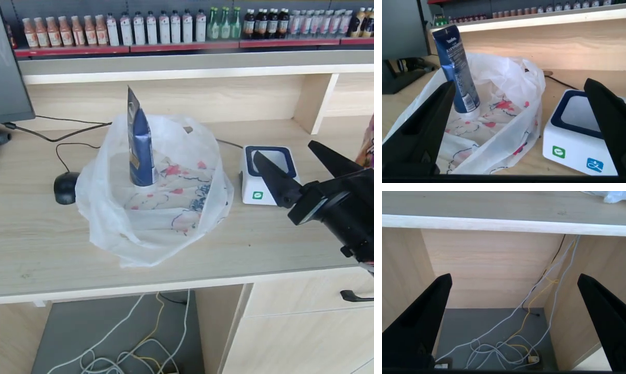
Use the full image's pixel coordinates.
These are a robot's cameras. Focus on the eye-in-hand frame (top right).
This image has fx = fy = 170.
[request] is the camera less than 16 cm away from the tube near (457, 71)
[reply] no
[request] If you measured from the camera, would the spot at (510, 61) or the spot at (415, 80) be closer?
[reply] the spot at (510, 61)
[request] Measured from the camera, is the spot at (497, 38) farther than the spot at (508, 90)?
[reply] yes
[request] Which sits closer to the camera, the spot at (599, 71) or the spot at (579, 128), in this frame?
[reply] the spot at (579, 128)
